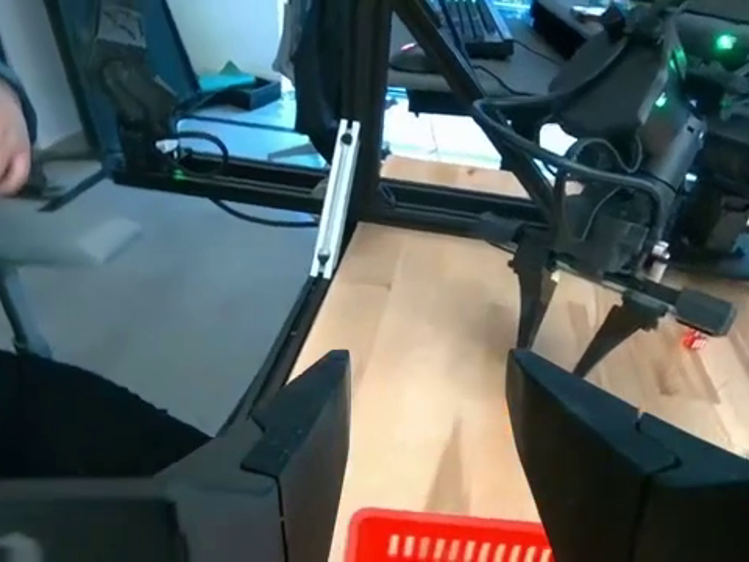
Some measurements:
Pointing the fingers straight at the red basket at (394, 536) calls for a shift of 0.008 m to the left and 0.136 m down.
Along where the gripper points, the separation between its tips and the red basket at (394, 536) is 0.080 m.
